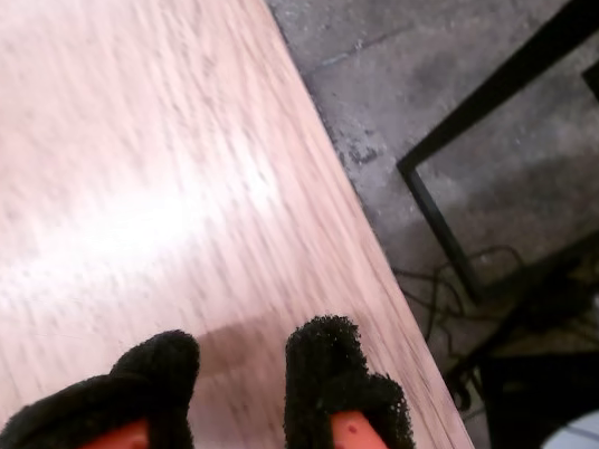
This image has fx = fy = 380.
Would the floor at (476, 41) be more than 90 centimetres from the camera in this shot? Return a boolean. False
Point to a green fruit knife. Not in this picture.
